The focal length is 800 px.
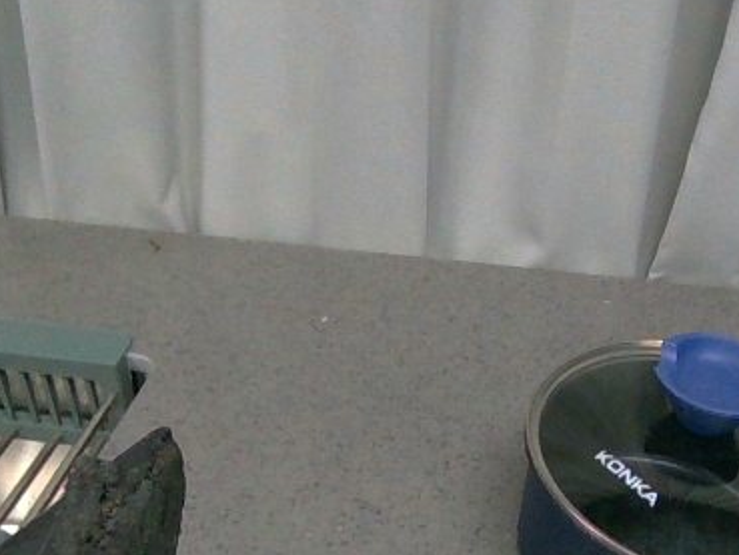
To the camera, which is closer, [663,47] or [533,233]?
[663,47]

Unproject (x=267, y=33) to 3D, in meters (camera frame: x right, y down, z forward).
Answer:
(-0.078, -0.190, 0.640)

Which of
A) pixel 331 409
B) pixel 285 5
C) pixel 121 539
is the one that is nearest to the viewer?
pixel 121 539

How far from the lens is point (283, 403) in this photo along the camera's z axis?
0.547m

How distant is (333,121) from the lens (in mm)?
664

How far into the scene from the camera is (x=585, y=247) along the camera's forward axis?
68.3 centimetres

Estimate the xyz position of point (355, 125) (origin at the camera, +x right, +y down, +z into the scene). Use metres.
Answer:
(-0.010, -0.124, 0.662)

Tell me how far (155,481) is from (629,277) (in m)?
0.656

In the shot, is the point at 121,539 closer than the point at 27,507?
Yes

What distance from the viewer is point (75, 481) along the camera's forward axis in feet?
0.284

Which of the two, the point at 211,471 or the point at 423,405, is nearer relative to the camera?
the point at 211,471

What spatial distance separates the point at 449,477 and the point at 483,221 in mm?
281

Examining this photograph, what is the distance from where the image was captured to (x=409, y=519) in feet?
1.495

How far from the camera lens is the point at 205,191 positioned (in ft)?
2.398

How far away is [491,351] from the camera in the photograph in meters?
0.600

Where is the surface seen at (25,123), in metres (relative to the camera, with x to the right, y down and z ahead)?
(-0.303, -0.135, 0.737)

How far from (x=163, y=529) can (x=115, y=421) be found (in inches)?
21.28

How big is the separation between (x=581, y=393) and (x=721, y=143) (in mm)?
291

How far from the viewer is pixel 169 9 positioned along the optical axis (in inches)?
25.90

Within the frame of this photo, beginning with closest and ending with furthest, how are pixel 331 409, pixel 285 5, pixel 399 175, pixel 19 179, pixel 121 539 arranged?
pixel 121 539 < pixel 331 409 < pixel 285 5 < pixel 399 175 < pixel 19 179

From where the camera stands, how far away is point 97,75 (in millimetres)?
681

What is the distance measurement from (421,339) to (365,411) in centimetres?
9.4

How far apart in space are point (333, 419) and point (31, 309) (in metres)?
0.275
